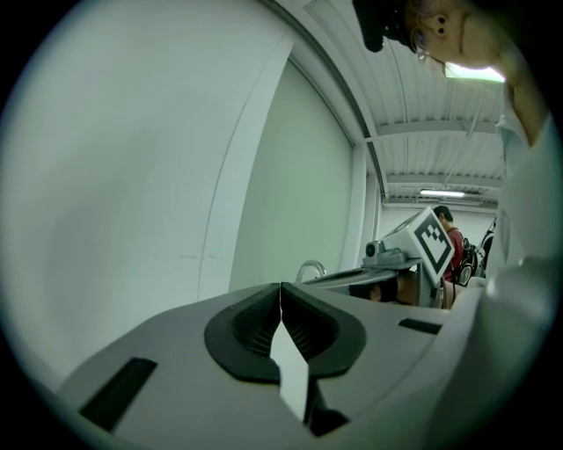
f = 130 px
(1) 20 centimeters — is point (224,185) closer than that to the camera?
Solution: nope
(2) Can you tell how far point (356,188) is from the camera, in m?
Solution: Point (356,188) sits about 1.565 meters away.
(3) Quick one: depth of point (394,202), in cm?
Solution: About 346.9 centimeters.
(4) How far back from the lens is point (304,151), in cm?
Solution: It's 82.1 centimeters away.
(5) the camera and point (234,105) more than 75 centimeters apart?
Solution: nope
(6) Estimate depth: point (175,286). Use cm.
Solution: Around 25.9 centimeters.
